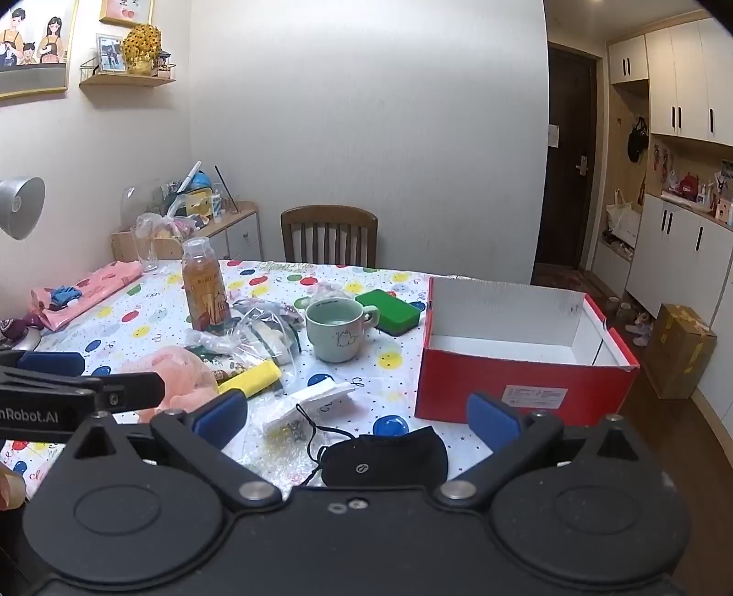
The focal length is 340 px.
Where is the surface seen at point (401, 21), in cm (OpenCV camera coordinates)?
(16.6, -115.4, 98.1)

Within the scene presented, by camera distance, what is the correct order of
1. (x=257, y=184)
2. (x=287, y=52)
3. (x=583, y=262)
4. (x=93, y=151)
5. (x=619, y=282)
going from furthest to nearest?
(x=583, y=262) > (x=619, y=282) > (x=257, y=184) > (x=287, y=52) > (x=93, y=151)

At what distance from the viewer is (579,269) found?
2.729m

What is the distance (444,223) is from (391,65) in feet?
2.299

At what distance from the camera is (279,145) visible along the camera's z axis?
1307 mm

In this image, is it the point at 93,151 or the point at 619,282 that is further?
the point at 619,282

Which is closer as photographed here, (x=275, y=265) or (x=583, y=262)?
(x=275, y=265)

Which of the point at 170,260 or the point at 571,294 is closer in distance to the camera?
the point at 571,294

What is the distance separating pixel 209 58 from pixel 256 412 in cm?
157.3

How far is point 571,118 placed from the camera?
7.098ft

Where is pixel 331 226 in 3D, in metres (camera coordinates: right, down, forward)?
(-0.122, -0.370, 1.435)

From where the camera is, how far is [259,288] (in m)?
0.732

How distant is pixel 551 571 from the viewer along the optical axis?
1.38 inches

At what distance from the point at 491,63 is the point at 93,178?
1.525m

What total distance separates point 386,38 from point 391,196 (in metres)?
0.688

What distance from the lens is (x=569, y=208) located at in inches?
100.21

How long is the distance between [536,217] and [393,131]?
2.282 feet

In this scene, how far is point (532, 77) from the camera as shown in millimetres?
997

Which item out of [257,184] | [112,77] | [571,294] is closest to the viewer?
[571,294]

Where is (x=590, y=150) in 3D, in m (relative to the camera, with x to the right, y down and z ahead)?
(2.039, -1.428, 2.250)

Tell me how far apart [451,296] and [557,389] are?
237 mm

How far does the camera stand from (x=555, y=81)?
2.033 metres

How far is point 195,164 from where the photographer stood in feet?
4.527
